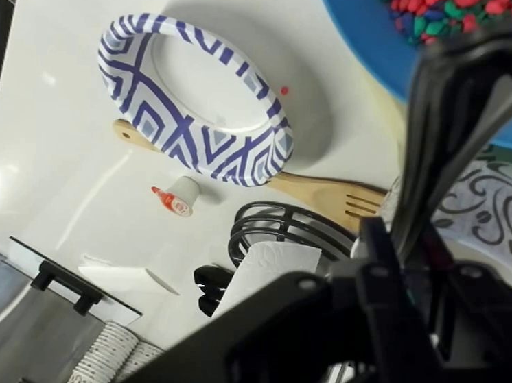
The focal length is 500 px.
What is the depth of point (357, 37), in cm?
21.5
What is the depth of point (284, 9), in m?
0.300
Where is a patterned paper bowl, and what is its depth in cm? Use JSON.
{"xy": [231, 153], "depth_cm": 40.8}
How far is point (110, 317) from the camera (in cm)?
118.9
